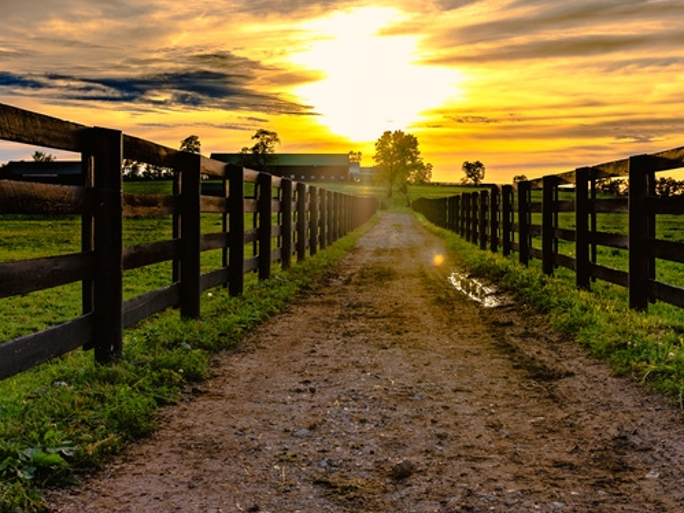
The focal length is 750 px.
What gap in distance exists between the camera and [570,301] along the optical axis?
29.5ft

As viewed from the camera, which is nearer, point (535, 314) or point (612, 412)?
point (612, 412)

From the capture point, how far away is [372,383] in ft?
19.0

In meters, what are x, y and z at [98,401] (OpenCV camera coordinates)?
(-1.57, 0.93, 5.02)

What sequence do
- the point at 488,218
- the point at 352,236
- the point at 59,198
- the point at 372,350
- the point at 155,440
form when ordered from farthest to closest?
the point at 352,236, the point at 488,218, the point at 372,350, the point at 59,198, the point at 155,440

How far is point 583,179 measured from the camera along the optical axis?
10.4 meters

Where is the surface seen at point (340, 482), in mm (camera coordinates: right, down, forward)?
(-3, 1132, 3802)

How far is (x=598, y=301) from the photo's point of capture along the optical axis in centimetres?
900

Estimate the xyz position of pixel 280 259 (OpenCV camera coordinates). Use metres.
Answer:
(-1.12, 0.06, 13.97)

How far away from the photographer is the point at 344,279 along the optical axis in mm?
13746

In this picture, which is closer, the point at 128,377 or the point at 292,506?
the point at 292,506

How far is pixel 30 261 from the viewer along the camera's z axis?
198 inches

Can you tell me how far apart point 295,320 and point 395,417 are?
4203 mm

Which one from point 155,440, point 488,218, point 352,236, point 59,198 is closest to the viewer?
point 155,440

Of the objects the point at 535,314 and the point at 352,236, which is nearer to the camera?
the point at 535,314

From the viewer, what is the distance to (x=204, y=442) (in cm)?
447

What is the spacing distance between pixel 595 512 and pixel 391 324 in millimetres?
5303

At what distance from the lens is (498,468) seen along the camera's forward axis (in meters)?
3.92

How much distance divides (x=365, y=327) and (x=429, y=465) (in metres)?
4.46

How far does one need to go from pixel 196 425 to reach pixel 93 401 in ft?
2.32

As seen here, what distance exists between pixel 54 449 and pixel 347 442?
1572mm

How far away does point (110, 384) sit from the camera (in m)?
5.36

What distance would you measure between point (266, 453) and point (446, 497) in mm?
1152
